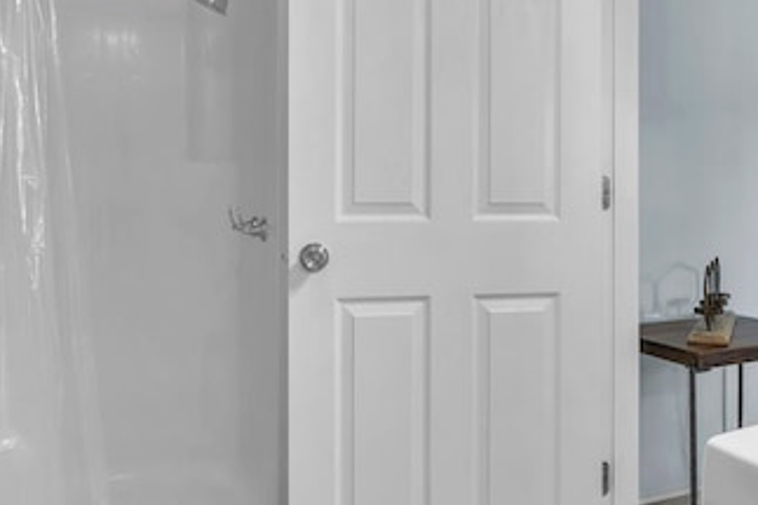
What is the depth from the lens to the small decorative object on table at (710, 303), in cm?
251.2
